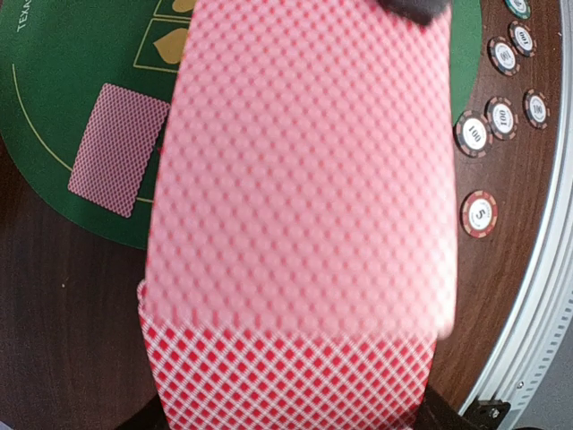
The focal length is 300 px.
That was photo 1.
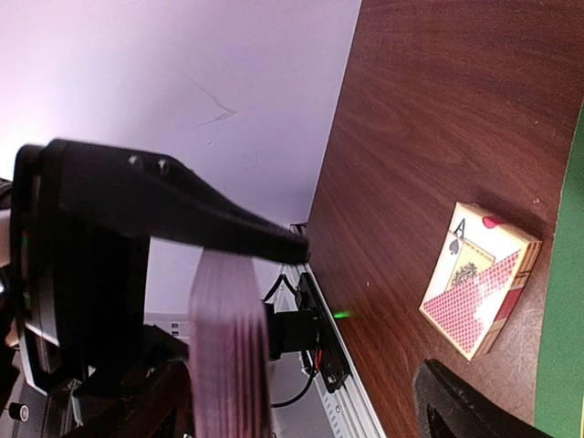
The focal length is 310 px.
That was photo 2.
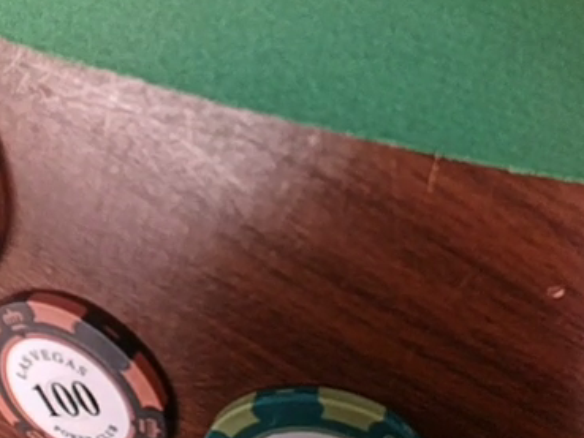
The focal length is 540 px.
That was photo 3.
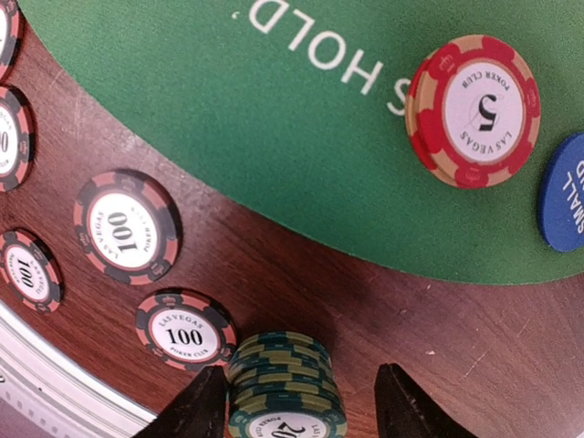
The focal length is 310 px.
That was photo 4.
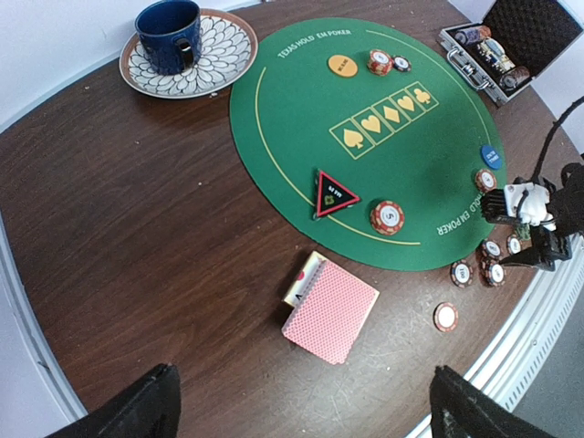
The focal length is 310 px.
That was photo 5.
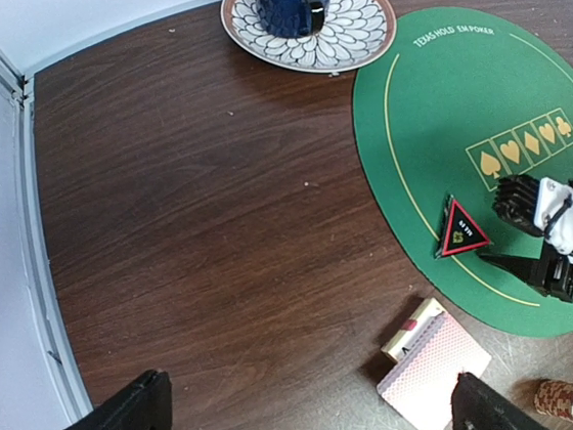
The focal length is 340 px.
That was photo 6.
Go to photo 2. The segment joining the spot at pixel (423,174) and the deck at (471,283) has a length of 11.4 cm.
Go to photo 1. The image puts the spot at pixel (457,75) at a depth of 20.3 cm.
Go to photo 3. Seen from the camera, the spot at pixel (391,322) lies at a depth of 7.0 cm.
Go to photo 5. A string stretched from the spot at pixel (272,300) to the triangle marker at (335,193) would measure 14.8 cm.
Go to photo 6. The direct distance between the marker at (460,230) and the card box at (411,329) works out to 11.1 cm.
